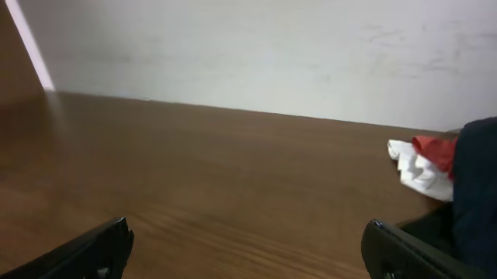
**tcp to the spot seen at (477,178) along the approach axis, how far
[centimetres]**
19.0 cm

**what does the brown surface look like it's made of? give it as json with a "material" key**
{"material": "wood"}

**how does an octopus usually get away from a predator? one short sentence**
it often squirts ink and jets away through the water.

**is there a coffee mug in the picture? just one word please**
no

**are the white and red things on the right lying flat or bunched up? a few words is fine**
bunched up

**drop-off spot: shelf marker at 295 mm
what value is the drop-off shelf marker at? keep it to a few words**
295 mm

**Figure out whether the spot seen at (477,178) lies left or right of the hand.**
right

